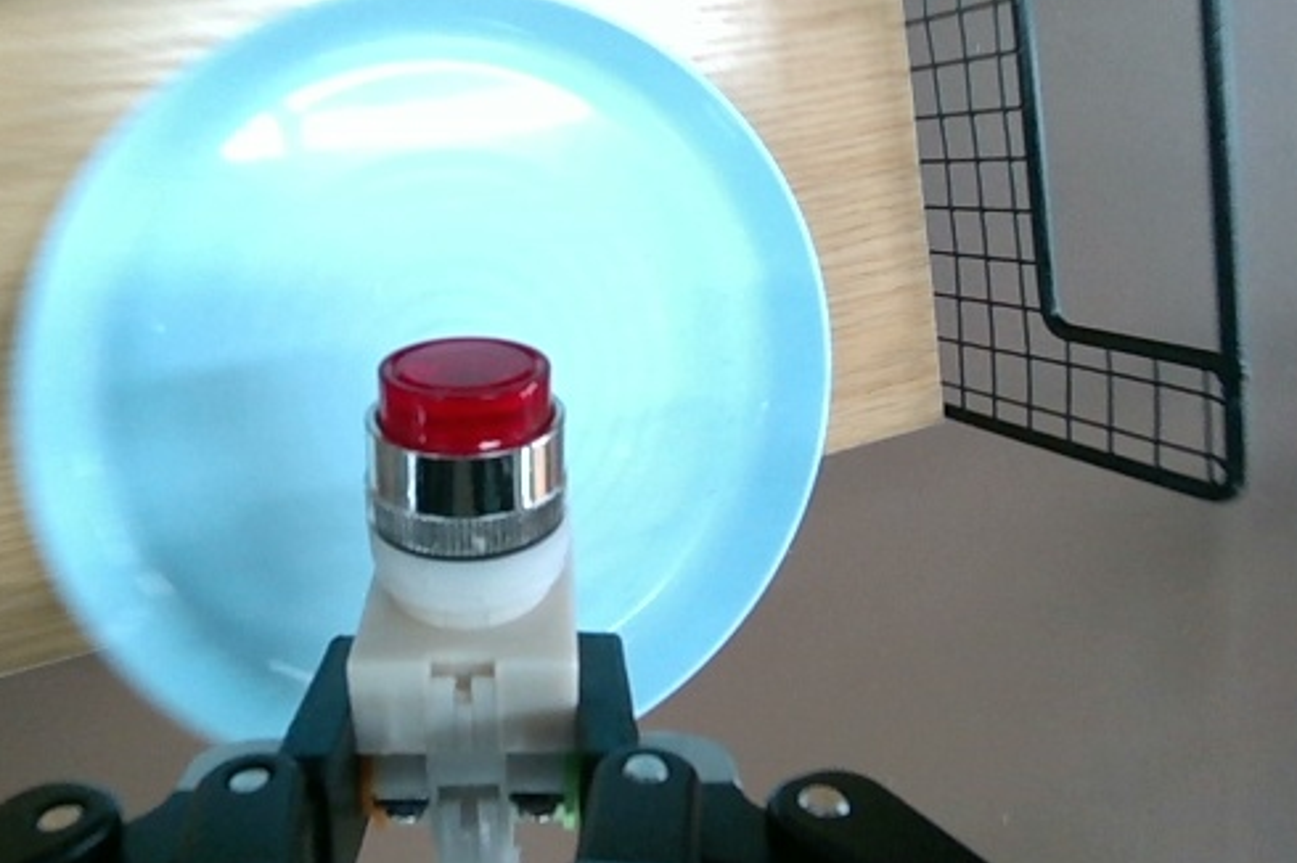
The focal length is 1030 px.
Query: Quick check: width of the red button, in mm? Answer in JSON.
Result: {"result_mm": 23}
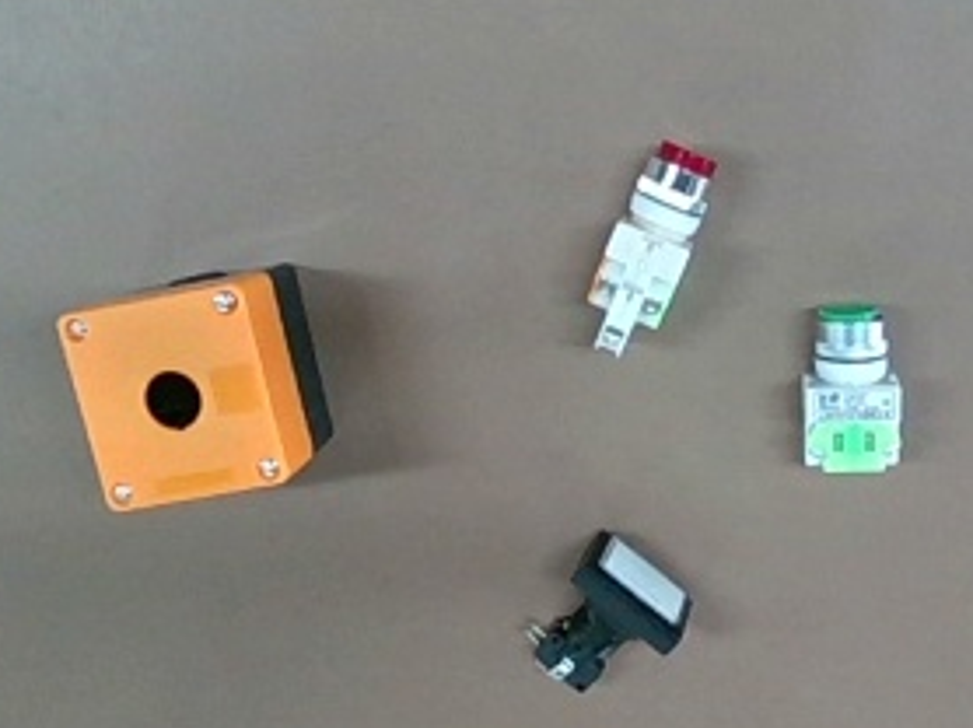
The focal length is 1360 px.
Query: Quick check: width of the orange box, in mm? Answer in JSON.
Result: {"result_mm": 88}
